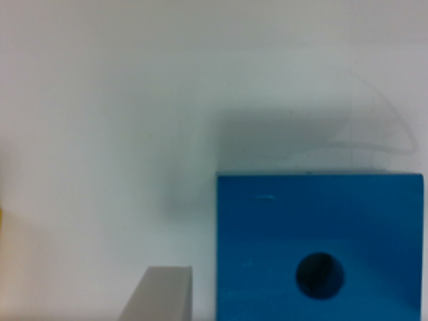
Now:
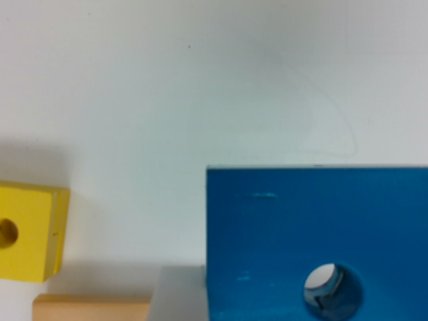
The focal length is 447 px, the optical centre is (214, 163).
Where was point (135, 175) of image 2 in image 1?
[101, 187]
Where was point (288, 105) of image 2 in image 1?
[335, 77]
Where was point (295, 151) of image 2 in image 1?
[346, 146]
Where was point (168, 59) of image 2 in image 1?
[150, 6]
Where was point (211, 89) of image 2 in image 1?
[216, 53]
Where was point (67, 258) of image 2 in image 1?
[1, 314]
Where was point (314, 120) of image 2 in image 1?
[376, 99]
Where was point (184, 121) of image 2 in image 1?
[177, 103]
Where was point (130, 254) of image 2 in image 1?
[96, 306]
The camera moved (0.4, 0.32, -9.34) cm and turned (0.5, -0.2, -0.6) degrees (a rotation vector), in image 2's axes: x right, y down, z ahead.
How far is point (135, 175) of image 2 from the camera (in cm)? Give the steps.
Match in image 1: (101, 187)
Lens distortion: small
With the camera's turn undone = (101, 187) rotated by (-0.5, 0.2, 0.6) degrees = (102, 190)
Shift in x = 102 - 135 = -33 px
Pixels from centre = 102 - 214 = -112 px
Depth = (focal length * move right - pixels from centre * move ahead) / shift = (447 * 0.4 - (-112) * (-9.34)) / (-33) = (178.8 - 1046.08) / (-33) = -867.28 / (-33) = 26.3 cm
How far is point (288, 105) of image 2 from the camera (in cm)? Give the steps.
Match in image 1: (335, 77)
Lens distortion: small
With the camera's turn undone = (335, 77) rotated by (-0.5, 0.2, 0.6) degrees = (337, 82)
Shift in x = 337 - 288 = 49 px
Pixels from centre = 337 - 214 = 123 px
Depth = (focal length * move right - pixels from centre * move ahead) / shift = (447 * 0.4 - 123 * (-9.34)) / 49 = (178.8 - (-1148.82)) / 49 = 1327.62 / 49 = 27.1 cm
